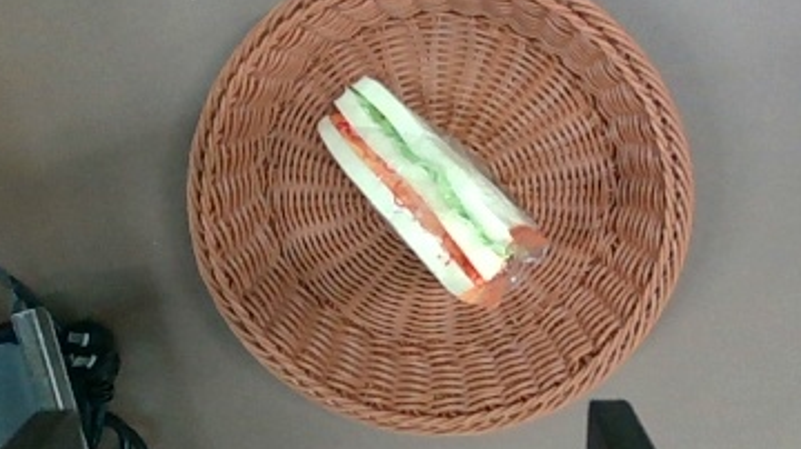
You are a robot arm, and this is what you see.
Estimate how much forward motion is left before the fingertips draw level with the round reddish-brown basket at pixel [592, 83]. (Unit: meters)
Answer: 0.359 m.
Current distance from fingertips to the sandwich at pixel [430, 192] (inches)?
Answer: 11.4 in.
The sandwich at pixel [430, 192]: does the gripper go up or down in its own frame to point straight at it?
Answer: Down.
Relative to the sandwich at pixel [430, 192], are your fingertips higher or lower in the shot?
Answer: Lower.
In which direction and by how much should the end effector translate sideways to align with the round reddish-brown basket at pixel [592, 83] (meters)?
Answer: Right: 0.097 m.
